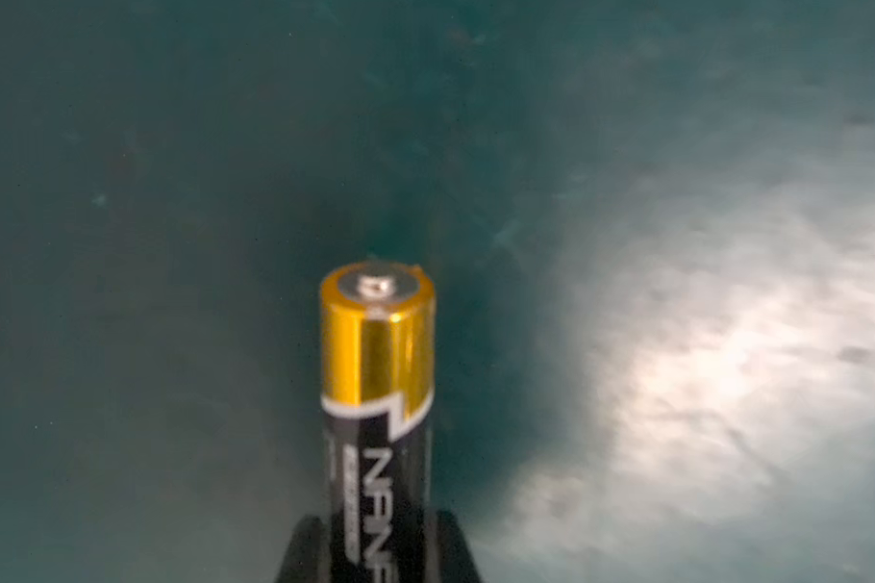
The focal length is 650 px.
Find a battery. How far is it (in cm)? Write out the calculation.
Position in the image: (372, 297)
Opposite edges: (327, 455), (430, 455)
Span in pixels = 430 − 327 = 103 px
True span ≈ 1.3 cm
Distance = focal length × true span / span in pixels = 650 × 1.3 / 103 = 8.2 cm
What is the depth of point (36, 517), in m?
0.11
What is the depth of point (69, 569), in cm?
11.2
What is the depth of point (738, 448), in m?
0.09
